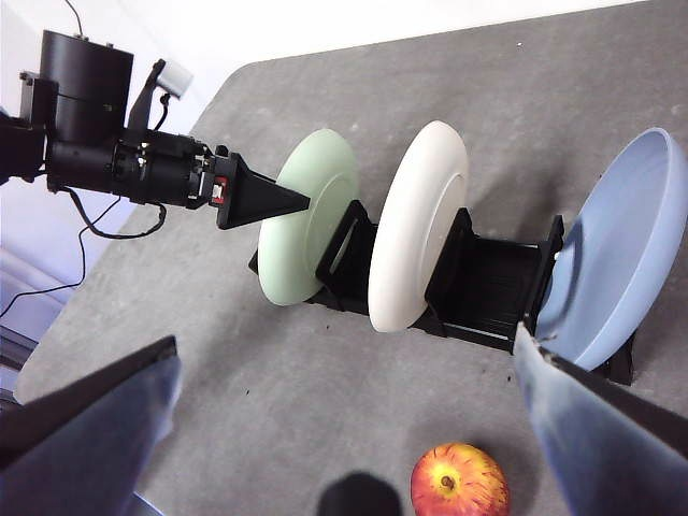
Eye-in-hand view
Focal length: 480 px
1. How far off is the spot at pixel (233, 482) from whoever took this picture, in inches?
Looks like 20.3 inches.
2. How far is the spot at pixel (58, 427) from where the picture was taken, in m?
Estimated at 0.081 meters.
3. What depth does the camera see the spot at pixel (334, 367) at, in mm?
538 millimeters, roughly.
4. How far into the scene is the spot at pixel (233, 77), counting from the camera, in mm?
Estimated at 1074 millimeters.
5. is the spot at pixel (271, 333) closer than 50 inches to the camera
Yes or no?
yes
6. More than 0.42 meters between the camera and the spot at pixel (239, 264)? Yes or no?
yes
